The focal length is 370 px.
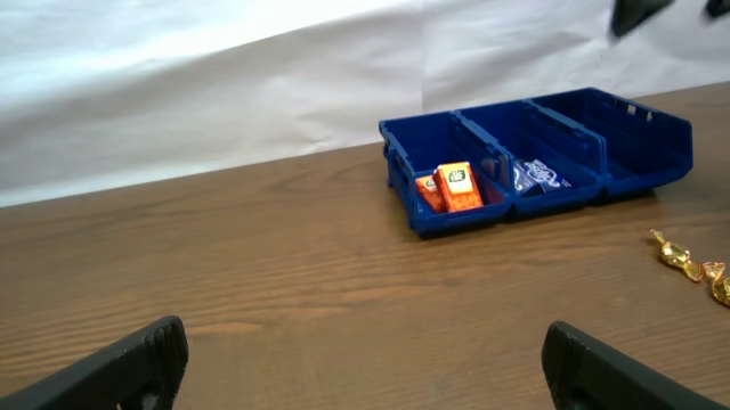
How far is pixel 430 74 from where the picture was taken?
583mm

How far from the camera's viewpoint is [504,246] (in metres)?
0.369

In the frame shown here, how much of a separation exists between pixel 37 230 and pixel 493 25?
28.49 inches

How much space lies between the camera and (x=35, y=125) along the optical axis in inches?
21.02

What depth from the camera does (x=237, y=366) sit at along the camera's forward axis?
0.287 meters

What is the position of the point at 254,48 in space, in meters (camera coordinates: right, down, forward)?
(-0.146, -0.225, 0.524)

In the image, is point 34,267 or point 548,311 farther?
point 34,267

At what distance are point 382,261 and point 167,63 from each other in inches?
16.40

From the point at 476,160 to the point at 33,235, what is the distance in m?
0.588

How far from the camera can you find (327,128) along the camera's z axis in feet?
1.979

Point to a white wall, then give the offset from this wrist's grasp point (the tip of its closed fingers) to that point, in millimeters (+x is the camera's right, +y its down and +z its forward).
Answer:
(205, 79), offset (-220, -221, 439)

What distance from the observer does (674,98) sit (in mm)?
648

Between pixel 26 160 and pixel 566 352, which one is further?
pixel 26 160

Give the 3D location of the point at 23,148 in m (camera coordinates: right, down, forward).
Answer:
(-0.499, -0.086, 0.547)

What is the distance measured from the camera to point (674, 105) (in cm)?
62.4

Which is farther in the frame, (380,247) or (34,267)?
(34,267)

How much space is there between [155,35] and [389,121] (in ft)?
1.116

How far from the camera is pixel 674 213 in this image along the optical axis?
1.254 ft
